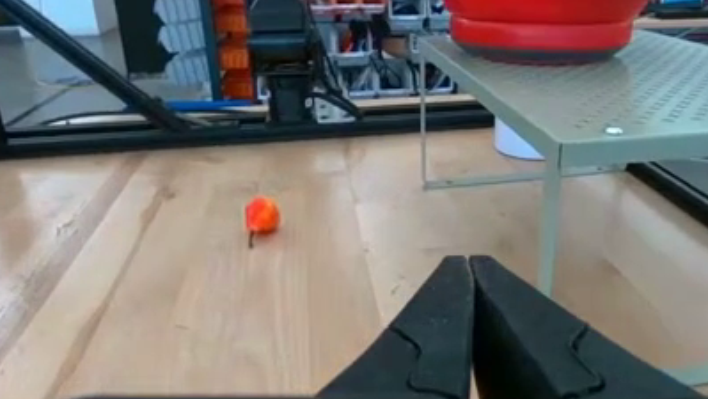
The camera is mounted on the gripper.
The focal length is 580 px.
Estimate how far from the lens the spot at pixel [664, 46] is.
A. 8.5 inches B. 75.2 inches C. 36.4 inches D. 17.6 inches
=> D
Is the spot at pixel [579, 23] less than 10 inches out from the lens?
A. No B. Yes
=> A
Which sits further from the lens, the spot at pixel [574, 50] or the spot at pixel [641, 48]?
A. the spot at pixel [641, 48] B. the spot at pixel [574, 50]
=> A
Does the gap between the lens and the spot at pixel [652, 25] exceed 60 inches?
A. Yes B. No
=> A
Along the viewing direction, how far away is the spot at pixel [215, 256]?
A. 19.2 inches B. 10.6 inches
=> A
